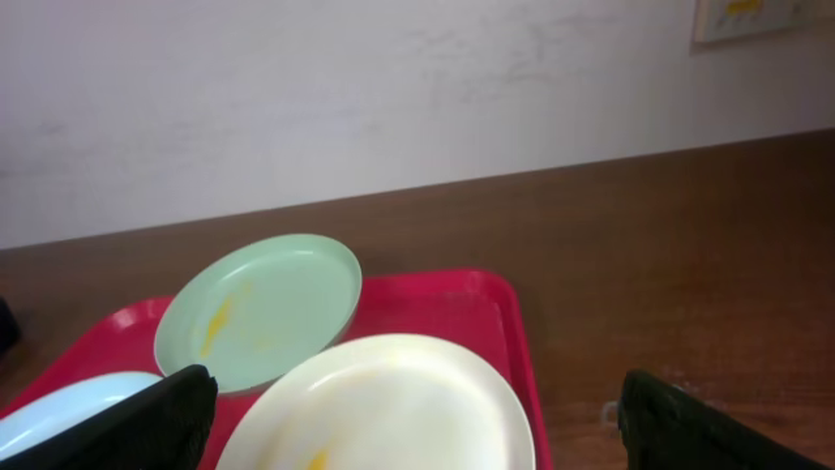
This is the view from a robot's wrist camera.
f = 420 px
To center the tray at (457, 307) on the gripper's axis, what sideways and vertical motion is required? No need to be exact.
right: 4 cm, then down: 14 cm
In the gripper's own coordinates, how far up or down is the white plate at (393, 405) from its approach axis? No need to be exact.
down: 16 cm
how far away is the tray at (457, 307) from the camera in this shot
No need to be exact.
38 cm
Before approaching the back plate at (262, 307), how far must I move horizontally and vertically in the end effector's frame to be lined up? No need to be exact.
left: 15 cm, then down: 16 cm
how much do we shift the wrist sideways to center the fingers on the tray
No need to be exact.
right: 4 cm
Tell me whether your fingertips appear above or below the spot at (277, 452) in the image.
above
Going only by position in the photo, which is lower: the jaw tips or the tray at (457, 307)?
the jaw tips
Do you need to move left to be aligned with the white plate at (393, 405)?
yes
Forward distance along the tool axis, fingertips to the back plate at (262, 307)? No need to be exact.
26 cm
